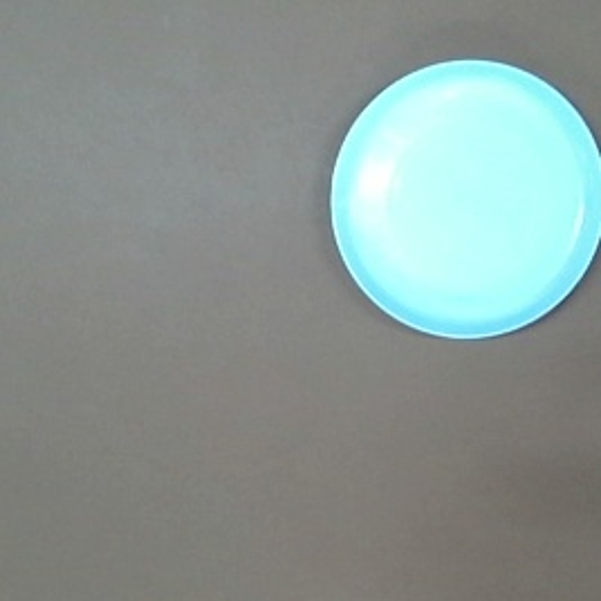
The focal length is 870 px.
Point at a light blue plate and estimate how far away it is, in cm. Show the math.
Location: (467, 191)
Edge pixels: (468, 61), (468, 337)
Span in the image = 337 - 61 = 276 px
Real span ≈ 18.6 cm
Depth = focal length · real span / span in the image = 870 · 18.6 / 276 = 58.6 cm
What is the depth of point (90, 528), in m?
0.668
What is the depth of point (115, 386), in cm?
64.9
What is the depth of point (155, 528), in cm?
66.3
